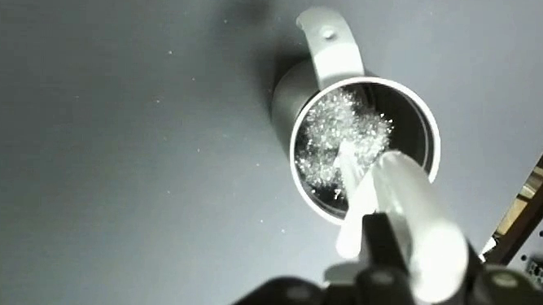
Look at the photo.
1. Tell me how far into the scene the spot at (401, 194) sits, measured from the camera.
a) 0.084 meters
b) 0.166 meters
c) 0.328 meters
b) 0.166 meters
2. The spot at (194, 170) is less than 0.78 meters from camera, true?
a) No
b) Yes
b) Yes
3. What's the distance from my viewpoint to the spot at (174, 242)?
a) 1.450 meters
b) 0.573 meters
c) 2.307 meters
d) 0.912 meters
b) 0.573 meters
